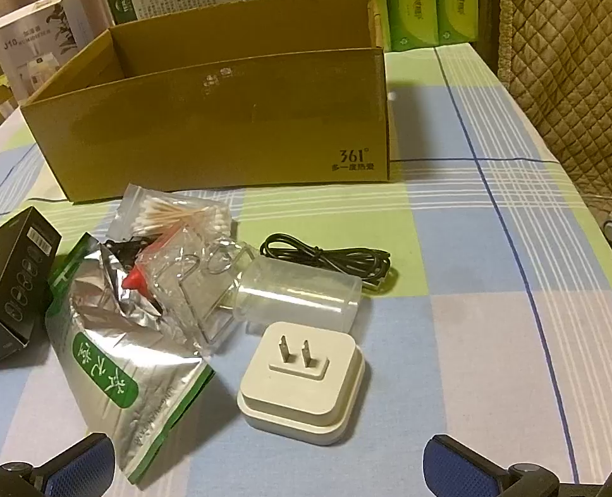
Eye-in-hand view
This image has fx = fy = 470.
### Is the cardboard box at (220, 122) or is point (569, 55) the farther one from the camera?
Point (569, 55).

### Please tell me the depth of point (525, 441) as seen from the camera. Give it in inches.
9 inches.

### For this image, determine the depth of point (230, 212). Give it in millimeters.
395 millimeters.

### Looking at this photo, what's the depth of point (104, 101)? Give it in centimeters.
38 centimeters.

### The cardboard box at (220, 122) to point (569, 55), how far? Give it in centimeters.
67 centimeters.

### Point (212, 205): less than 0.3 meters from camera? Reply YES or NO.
NO.

